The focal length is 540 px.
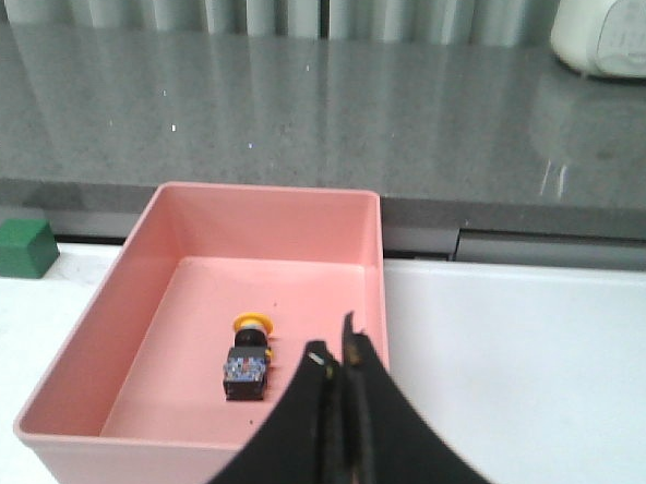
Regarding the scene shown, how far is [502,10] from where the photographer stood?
1.029m

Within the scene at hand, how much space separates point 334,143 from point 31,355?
413 millimetres

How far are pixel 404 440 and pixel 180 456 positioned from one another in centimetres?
30.7

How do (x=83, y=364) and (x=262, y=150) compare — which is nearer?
(x=83, y=364)

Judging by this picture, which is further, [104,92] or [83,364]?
[104,92]

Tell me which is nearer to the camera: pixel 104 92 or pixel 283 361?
pixel 283 361

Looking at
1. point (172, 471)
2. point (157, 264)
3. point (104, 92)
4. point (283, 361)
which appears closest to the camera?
point (172, 471)

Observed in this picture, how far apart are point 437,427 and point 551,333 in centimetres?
17.6

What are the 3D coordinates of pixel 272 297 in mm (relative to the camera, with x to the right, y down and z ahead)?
(-55, 60, 585)

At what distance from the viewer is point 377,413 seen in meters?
0.082

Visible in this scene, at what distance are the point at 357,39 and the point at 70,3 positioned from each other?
58.8 cm

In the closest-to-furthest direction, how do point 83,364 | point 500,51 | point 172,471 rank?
point 172,471 < point 83,364 < point 500,51

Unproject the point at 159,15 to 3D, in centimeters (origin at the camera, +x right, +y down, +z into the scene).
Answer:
(-32.5, -45.1, 107.6)

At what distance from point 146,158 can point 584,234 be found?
0.512 metres

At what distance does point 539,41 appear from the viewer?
3.454 feet

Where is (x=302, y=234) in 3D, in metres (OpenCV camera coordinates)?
(-0.023, -0.008, 0.601)

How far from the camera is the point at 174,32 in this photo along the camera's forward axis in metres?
1.043

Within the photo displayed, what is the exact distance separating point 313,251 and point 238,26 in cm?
68.2

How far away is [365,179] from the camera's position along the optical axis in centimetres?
62.4

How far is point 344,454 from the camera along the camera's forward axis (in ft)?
0.322

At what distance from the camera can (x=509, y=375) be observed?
0.515m

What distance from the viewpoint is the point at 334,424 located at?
0.289 feet

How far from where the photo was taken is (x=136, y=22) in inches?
43.60
